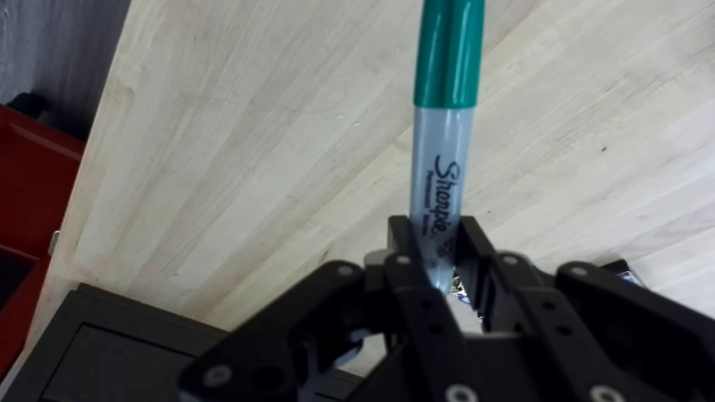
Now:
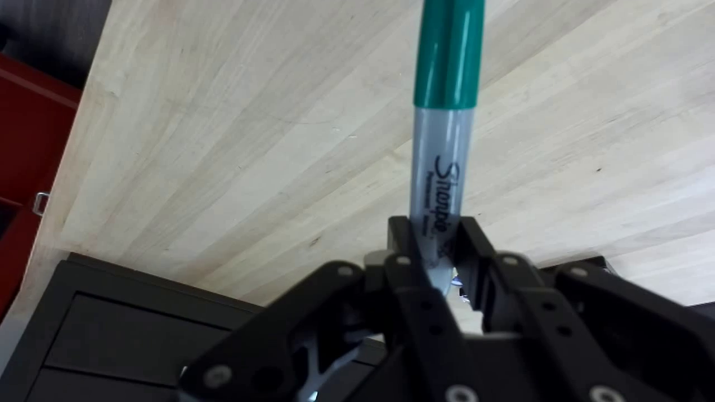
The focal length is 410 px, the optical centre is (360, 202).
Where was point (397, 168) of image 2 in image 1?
[402, 159]
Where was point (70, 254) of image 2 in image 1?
[80, 285]
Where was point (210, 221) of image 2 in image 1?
[219, 236]
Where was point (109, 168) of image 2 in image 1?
[123, 177]
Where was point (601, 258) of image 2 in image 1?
[622, 262]
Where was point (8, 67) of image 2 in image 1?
[40, 134]
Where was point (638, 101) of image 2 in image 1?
[632, 66]
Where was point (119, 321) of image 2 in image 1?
[124, 357]
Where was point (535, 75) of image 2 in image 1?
[527, 43]
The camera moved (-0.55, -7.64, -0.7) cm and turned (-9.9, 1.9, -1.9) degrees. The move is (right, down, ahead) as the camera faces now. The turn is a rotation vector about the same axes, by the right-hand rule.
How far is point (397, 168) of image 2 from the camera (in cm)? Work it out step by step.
In image 1: (402, 159)
Lens distortion: small
With the camera's turn undone = (402, 159) rotated by (9.9, -1.9, 1.9) degrees = (392, 87)
Shift in y = 87 - 168 = -81 px
Pixels from centre = 87 - 202 = -115 px
Depth = (focal length * move down - pixels from centre * move ahead) / shift = (410 * (-7.64) - (-115) * (-0.7)) / (-81) = (-3132.4 - 80.5) / (-81) = -3212.9 / (-81) = 39.7 cm
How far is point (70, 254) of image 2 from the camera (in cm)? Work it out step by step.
In image 1: (80, 285)
Lens distortion: small
With the camera's turn undone = (80, 285) rotated by (9.9, -1.9, 1.9) degrees = (63, 205)
Shift in y = 205 - 254 = -49 px
Pixels from centre = 205 - 202 = 3 px
Depth = (focal length * move down - pixels from centre * move ahead) / shift = (410 * (-7.64) - 3 * (-0.7)) / (-49) = (-3132.4 - (-2.1)) / (-49) = -3130.3 / (-49) = 63.9 cm
